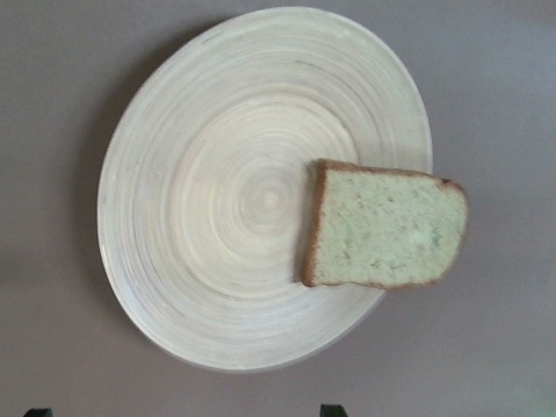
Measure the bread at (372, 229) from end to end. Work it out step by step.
Physical size ~ 14.3 cm
Endpoints: (313, 222), (462, 241)
Apparent size = sqrt((462 - 313)**2 + (241 - 222)**2) = 150 px
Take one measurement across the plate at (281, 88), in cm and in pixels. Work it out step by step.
Physical size ~ 29.3 cm
Endpoints: (191, 361), (325, 12)
Apparent size = sqrt((325 - 191)**2 + (361 - 12)**2) = 374 px
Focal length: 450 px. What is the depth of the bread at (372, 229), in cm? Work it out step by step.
Depth = focal length * physical size / apparent size = 450 * 14.3 / 150 = 42.9 cm
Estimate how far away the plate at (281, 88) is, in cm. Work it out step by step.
Depth = focal length * physical size / apparent size = 450 * 29.3 / 374 = 35.3 cm
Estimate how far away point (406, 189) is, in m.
0.39
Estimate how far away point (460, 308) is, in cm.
56.0
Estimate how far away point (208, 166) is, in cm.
36.1
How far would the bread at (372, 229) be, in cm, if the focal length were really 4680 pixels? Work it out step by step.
Depth = focal length * physical size / apparent size = 4680 * 14.3 / 150 = 446.2 cm
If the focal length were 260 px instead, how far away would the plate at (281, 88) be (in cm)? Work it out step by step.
Depth = focal length * physical size / apparent size = 260 * 29.3 / 374 = 20.4 cm
